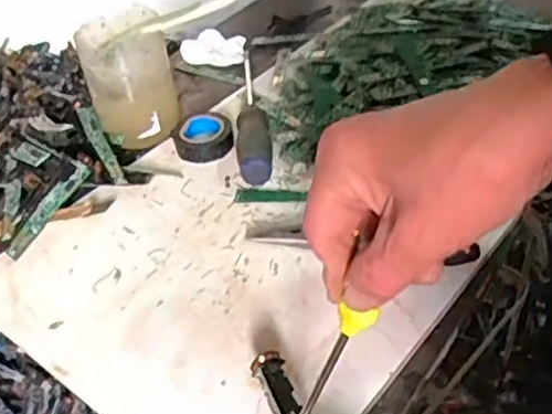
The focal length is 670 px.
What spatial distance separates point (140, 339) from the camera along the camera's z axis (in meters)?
0.43

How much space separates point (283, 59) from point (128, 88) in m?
0.17

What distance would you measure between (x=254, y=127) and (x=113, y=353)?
22.5cm

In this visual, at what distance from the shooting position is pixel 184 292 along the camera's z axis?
45.9 cm

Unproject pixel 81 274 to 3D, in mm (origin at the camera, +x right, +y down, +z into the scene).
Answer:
(-140, 48, 481)

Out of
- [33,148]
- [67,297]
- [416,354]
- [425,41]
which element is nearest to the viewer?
[416,354]

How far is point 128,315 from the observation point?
449 millimetres

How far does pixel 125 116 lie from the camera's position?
582 millimetres

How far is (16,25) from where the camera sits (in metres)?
1.39

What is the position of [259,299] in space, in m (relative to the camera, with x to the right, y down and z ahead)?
(-0.011, 0.062, 0.454)

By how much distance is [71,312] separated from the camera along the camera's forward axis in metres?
0.45

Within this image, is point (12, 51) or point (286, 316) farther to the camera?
point (12, 51)

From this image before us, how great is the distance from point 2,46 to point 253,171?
42.58 inches

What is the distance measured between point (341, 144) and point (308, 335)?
0.18 meters

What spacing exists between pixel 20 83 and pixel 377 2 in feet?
2.91

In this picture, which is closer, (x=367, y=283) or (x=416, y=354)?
(x=367, y=283)

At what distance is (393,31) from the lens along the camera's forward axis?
0.62 meters

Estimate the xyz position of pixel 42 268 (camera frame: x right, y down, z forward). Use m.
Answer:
(-0.171, 0.045, 0.491)

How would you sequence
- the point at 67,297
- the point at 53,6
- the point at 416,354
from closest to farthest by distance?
the point at 416,354
the point at 67,297
the point at 53,6

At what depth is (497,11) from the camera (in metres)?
0.68

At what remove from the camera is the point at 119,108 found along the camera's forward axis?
1.897 ft

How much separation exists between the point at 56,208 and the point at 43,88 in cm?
90.4

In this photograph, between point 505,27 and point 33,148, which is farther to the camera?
point 505,27
